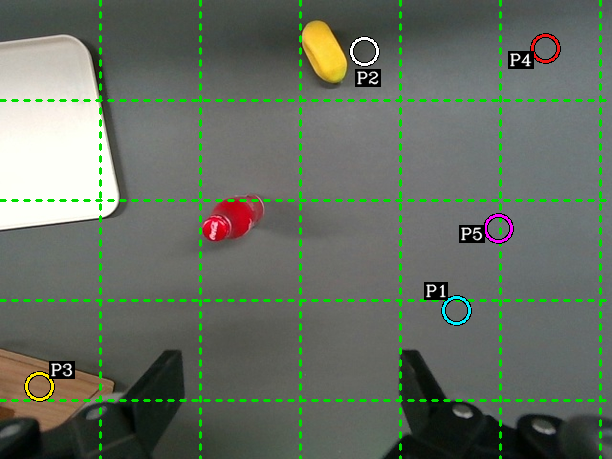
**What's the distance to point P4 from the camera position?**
About 550 mm from the camera.

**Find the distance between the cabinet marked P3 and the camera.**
Roughly 577 mm.

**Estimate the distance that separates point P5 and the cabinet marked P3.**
About 774 mm, straight-line.

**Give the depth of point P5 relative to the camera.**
Estimated at 593 mm.

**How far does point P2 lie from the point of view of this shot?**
Approximately 548 mm.

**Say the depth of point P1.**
That's 614 mm.

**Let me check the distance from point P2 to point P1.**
Around 439 mm, point to point.

